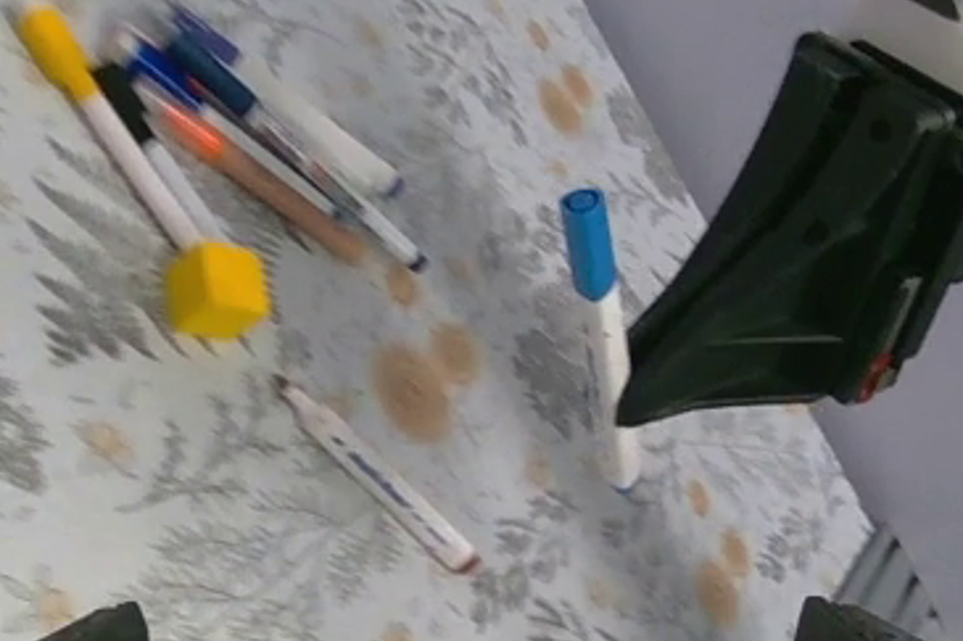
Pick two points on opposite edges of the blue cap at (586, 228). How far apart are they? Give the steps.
Real size ≈ 3.1 cm
Opposite edges: (580, 191), (598, 298)
Size in the image = √((598 - 580)² + (298 - 191)²) = 109 px
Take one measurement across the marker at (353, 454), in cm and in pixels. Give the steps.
Real size ≈ 10.9 cm
Opposite edges: (275, 378), (470, 568)
Size in the image = √((470 - 275)² + (568 - 378)²) = 272 px
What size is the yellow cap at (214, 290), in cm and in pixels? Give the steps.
Real size ≈ 3.5 cm
Opposite edges: (167, 290), (267, 290)
Size in the image = 267 - 167 = 100 px
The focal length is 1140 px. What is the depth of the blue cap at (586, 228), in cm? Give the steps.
Depth = focal length · real size / size in the image = 1140 · 3.1 / 109 = 32.4 cm
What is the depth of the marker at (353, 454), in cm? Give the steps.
Depth = focal length · real size / size in the image = 1140 · 10.9 / 272 = 45.7 cm
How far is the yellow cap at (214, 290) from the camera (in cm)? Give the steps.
Depth = focal length · real size / size in the image = 1140 · 3.5 / 100 = 39.9 cm
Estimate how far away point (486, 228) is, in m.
0.579
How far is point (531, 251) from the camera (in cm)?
60.1
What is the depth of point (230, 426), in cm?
41.0
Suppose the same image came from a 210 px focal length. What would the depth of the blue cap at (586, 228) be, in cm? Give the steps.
Depth = focal length · real size / size in the image = 210 · 3.1 / 109 = 6.0 cm
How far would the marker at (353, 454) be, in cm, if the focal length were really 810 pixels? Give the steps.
Depth = focal length · real size / size in the image = 810 · 10.9 / 272 = 32.5 cm
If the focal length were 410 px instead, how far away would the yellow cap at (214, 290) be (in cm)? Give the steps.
Depth = focal length · real size / size in the image = 410 · 3.5 / 100 = 14.3 cm
